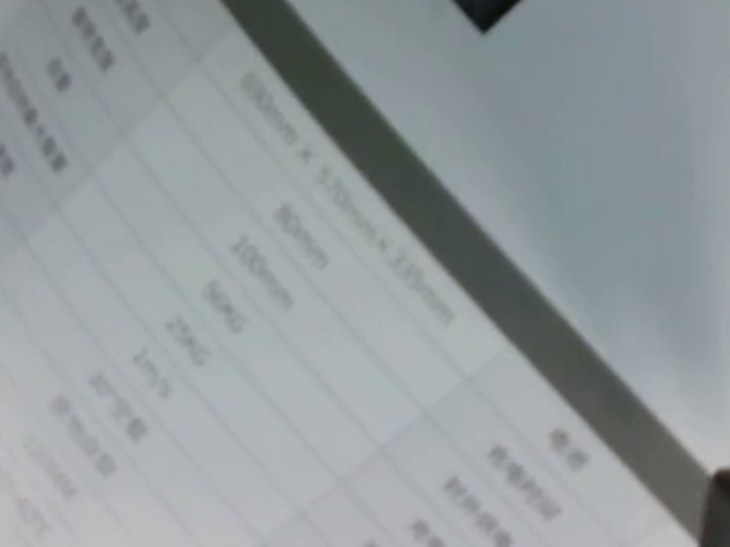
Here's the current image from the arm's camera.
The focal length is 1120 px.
### The page at x=306, y=249 to the spot at x=69, y=236, how far in centimetres? Tell me briefly.
Estimated: 4.5 cm.

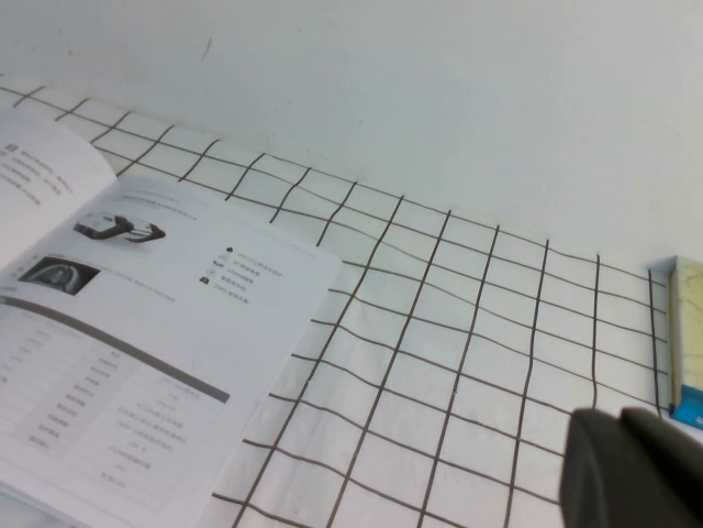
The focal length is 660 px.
### The spot at x=520, y=325 to the page at x=166, y=319, how far in centimetres? Tell me briefly.
Estimated: 27.5 cm.

